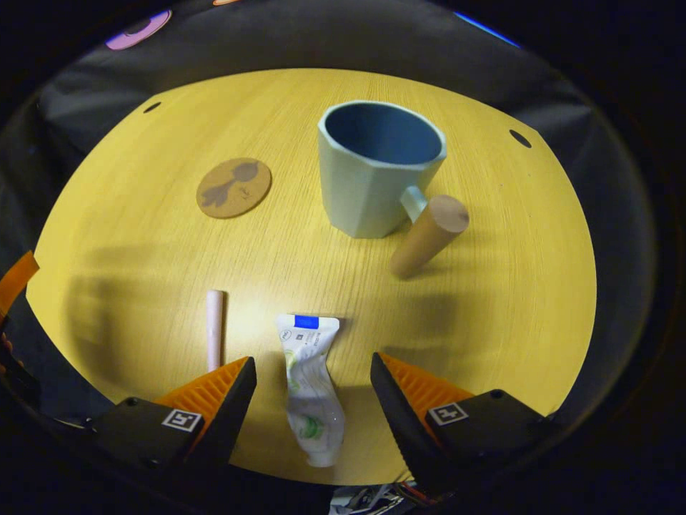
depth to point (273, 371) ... 0.152 meters
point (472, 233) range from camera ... 0.201 meters
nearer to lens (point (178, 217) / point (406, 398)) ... Point (406, 398)
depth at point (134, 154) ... 0.226 meters
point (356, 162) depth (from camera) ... 0.107 meters
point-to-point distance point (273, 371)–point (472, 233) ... 0.227 meters
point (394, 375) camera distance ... 0.112 meters
